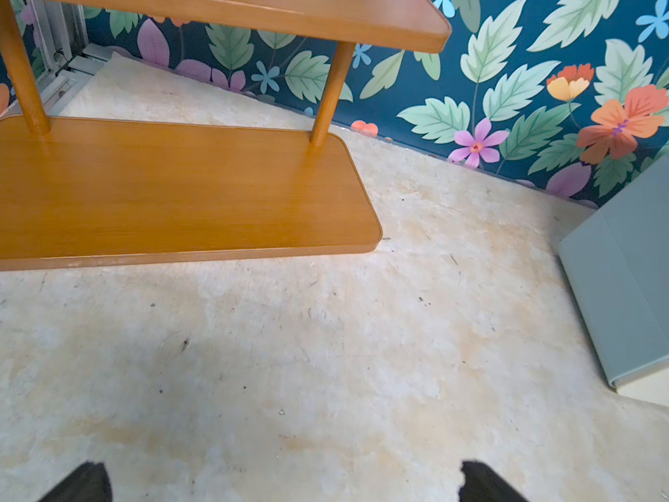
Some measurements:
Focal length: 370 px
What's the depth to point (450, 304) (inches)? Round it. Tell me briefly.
12 inches or so.
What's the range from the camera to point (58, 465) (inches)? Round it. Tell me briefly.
Depth: 7 inches.
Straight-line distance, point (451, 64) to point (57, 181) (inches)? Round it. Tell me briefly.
It comes to 15 inches.
